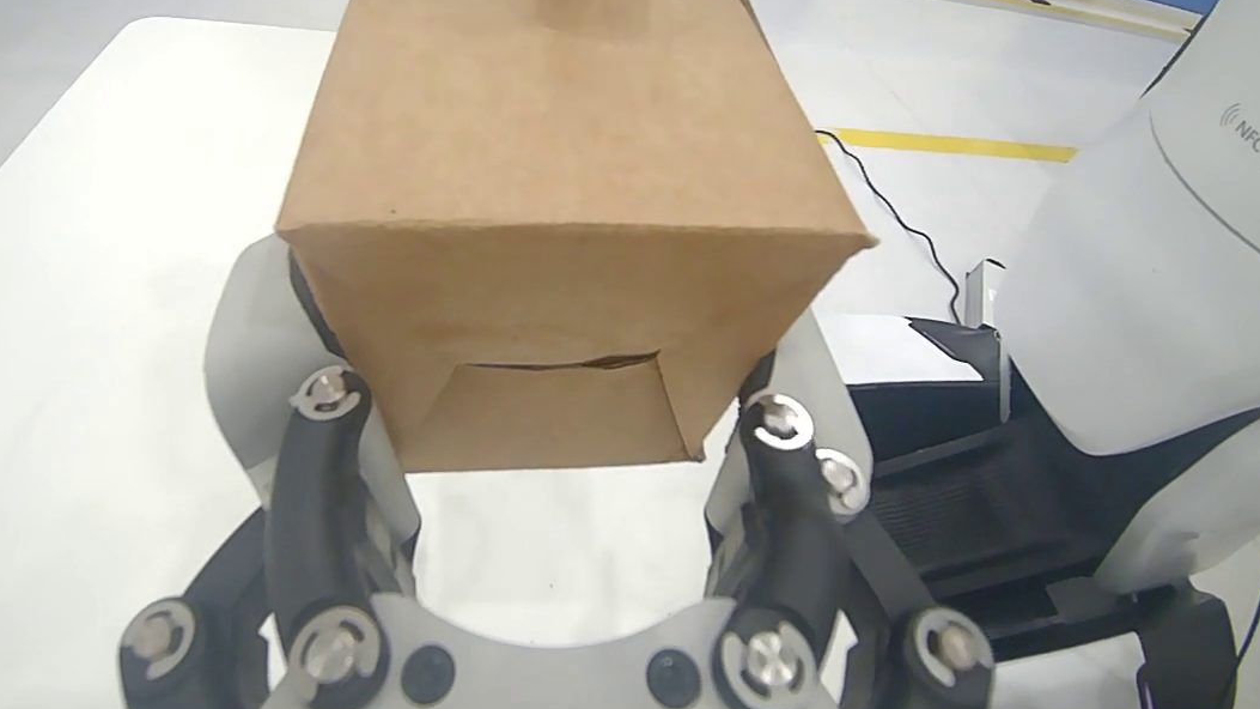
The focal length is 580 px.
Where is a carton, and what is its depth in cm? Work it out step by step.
Position in the image: (562, 132)
Edge pixels: (279, 216), (848, 202)
Span in pixels = sqrt((848 - 279)^2 + (216 - 202)^2) = 569 px
True span: about 7.5 cm
Distance from the camera = focal length * true span / span in pixels = 580 * 7.5 / 569 = 7.6 cm
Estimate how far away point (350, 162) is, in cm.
7.4
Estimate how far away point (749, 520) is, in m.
0.08
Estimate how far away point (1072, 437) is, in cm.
38.1
